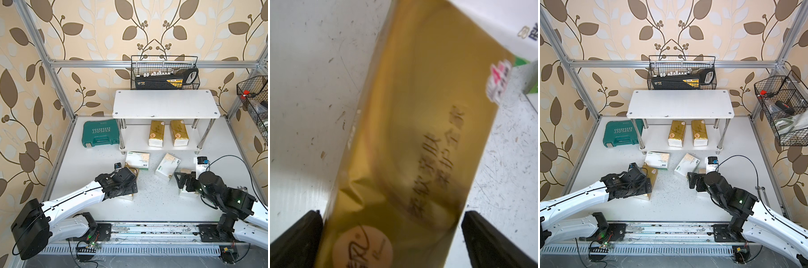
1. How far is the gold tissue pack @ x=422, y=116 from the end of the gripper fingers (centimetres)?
about 6.4 cm
